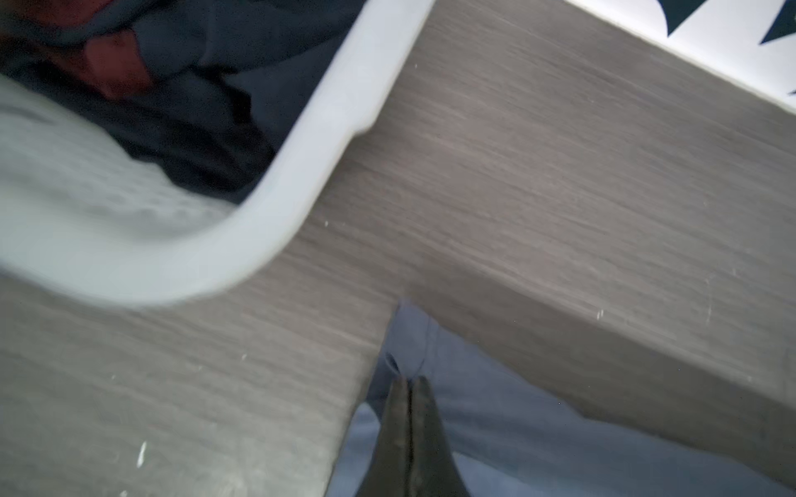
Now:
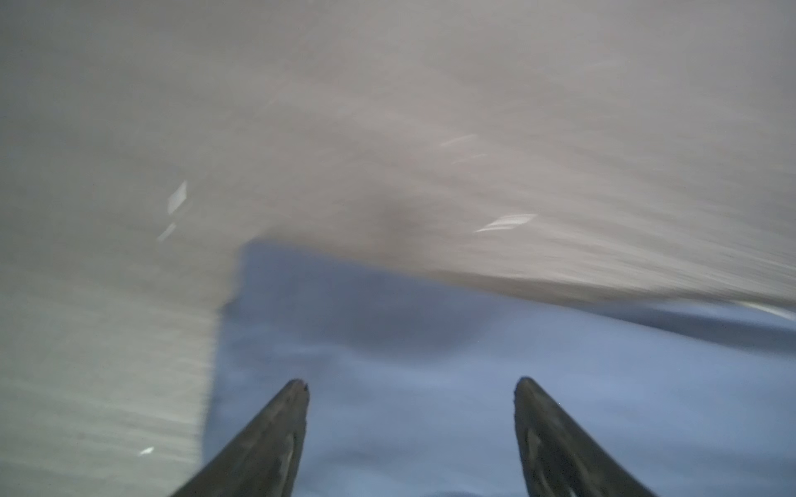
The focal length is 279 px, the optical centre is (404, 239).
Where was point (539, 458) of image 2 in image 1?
on the gripper
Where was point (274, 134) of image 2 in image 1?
[255, 393]
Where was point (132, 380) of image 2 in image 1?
out of view
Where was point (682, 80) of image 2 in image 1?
[690, 343]
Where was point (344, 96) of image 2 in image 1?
[332, 352]
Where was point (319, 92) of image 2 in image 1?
[307, 347]
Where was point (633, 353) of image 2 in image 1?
out of view
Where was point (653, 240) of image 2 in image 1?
out of view
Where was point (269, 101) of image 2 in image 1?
[256, 355]
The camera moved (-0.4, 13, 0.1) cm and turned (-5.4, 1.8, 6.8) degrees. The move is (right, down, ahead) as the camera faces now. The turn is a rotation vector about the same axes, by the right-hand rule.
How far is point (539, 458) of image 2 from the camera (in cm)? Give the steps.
Match in image 1: it moves with the camera, so can't triangulate
Depth by eye ~ 8.0 cm
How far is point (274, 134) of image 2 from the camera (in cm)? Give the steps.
Match in image 1: (255, 393)
Lens distortion: small, but non-square pixels can throw off triangulation
Depth by eye ~ 15.7 cm
